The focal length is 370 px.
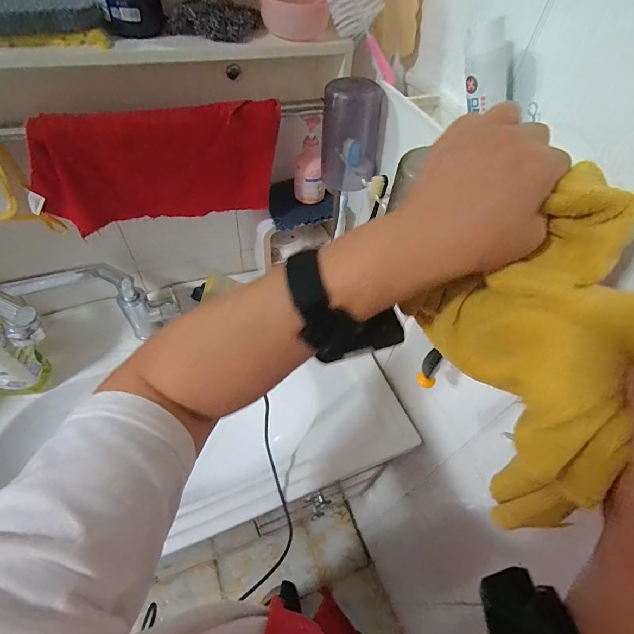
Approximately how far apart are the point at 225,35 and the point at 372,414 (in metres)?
0.59

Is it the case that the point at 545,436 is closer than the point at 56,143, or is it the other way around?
the point at 545,436

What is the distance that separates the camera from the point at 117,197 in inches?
20.01

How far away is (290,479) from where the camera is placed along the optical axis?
59.2cm

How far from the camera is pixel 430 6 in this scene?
39.0 cm

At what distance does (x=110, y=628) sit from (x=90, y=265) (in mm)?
561

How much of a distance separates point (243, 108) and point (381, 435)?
1.787 feet

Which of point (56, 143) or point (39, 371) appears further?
point (39, 371)

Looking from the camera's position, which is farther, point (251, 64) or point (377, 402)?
point (377, 402)

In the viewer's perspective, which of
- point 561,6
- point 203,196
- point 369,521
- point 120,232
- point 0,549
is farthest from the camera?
point 369,521

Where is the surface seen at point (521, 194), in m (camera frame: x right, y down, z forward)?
(0.108, -0.065, 0.194)

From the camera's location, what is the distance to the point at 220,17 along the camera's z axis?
40.1 cm

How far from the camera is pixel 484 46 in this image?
0.30 metres

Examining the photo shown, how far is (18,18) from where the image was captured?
336mm

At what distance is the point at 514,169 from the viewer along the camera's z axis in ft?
0.63

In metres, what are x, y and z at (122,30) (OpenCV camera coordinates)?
(-0.204, -0.301, 0.384)

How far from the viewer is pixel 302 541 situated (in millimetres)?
1211

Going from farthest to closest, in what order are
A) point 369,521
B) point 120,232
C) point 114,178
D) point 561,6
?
point 369,521, point 120,232, point 114,178, point 561,6

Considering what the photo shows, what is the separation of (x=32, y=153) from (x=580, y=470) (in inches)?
22.90

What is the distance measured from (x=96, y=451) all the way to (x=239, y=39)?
437mm

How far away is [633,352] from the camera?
0.556ft

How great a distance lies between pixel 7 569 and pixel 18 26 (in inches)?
17.47

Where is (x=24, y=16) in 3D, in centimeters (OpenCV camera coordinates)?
(-27.0, -27.8, 33.8)
